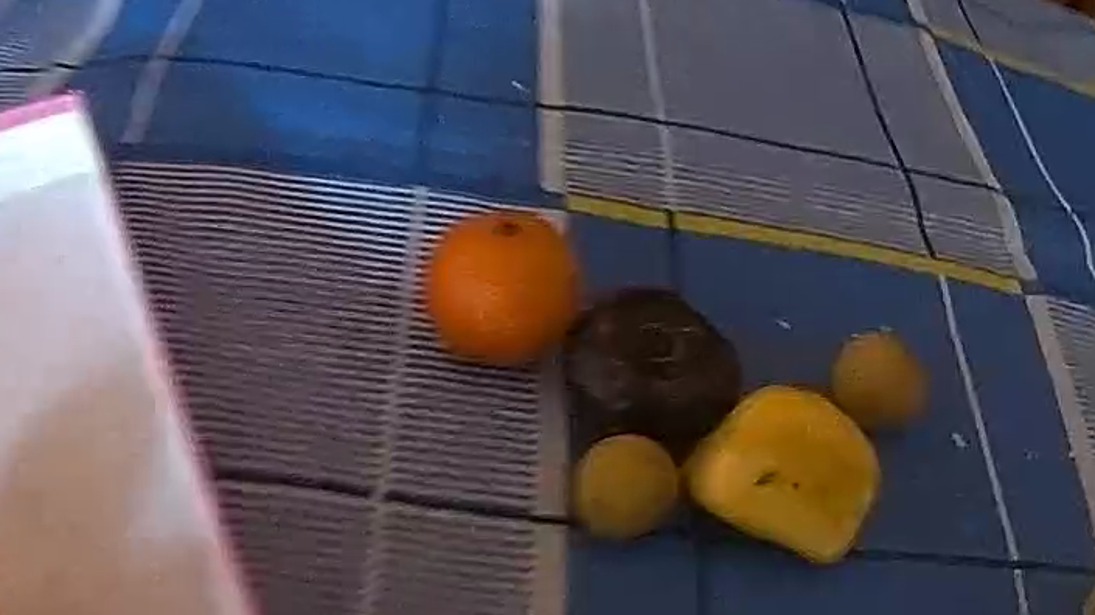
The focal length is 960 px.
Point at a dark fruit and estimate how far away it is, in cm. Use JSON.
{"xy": [653, 368], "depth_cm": 22.6}
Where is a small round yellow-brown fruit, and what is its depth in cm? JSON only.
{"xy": [626, 480], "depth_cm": 21.5}
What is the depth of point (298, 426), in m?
0.234
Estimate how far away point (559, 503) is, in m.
0.230
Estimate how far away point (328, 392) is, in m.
0.241
